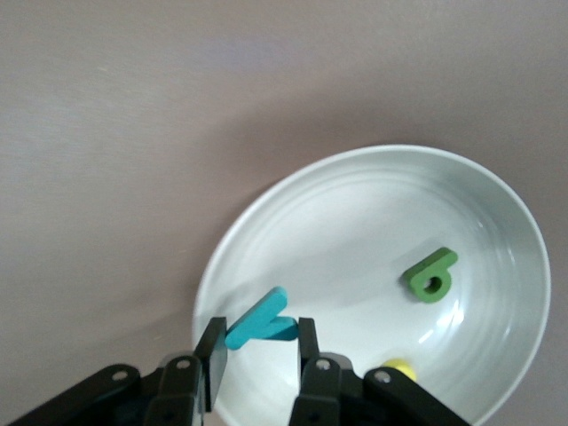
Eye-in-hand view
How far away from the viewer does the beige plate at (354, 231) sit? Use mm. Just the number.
196

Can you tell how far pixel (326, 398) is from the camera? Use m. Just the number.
0.095

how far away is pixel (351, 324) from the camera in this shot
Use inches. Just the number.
8.3

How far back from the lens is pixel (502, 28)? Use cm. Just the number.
18.3

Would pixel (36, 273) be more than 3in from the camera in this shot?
yes

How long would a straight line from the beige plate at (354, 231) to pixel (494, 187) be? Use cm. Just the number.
7.8

